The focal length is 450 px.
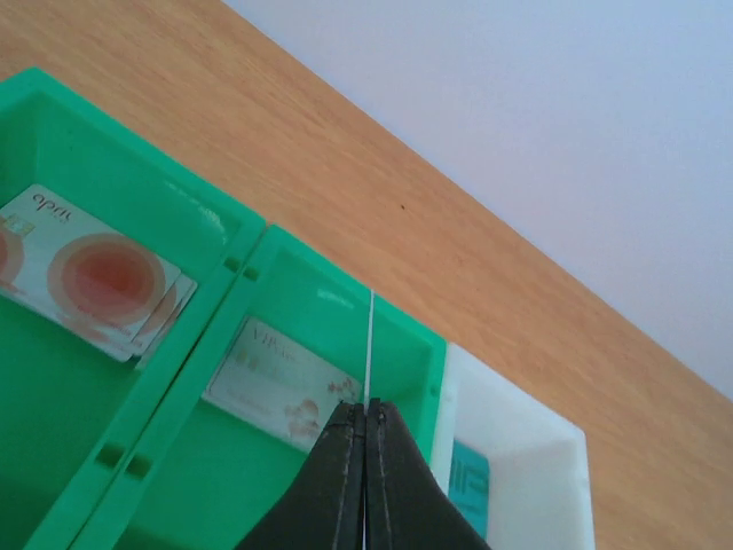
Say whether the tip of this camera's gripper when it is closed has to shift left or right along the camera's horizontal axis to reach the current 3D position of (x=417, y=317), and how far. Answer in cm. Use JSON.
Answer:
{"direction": "right", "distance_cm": 4.4}

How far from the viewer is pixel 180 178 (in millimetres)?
207

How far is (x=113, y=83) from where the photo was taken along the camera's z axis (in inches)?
12.31

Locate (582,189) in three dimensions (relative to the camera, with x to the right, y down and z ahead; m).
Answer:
(0.238, -0.089, 0.484)

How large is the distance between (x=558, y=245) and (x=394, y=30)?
31.3 cm

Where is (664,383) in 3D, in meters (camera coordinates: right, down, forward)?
(0.390, 0.144, 0.574)

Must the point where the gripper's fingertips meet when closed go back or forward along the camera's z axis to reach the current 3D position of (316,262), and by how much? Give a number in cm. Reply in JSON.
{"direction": "forward", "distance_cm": 13.2}

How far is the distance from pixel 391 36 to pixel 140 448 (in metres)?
0.403

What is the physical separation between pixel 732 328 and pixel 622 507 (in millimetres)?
327

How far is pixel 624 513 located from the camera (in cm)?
39.9

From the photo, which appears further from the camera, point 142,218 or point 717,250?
point 717,250

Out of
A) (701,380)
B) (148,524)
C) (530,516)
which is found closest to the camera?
(148,524)

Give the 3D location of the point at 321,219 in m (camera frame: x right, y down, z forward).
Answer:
(-0.033, -0.042, 0.362)

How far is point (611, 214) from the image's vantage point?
1.631 ft

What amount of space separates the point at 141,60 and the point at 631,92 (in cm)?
41.6

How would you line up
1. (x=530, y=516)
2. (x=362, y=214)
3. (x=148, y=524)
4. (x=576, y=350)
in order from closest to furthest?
(x=148, y=524) < (x=530, y=516) < (x=362, y=214) < (x=576, y=350)

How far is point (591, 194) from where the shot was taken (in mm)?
484

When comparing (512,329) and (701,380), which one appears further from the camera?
(701,380)

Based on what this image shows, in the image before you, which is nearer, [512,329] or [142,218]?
[142,218]

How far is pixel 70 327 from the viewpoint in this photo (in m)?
0.209

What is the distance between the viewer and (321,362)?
280 millimetres

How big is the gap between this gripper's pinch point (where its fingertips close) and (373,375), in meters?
0.180

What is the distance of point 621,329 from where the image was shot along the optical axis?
1.897 feet

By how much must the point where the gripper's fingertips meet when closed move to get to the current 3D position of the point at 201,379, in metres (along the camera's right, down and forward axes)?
(-0.061, 0.007, 0.072)

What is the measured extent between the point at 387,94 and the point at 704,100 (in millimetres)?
286

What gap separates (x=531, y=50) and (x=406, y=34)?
0.115m

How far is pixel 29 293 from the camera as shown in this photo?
0.206 meters
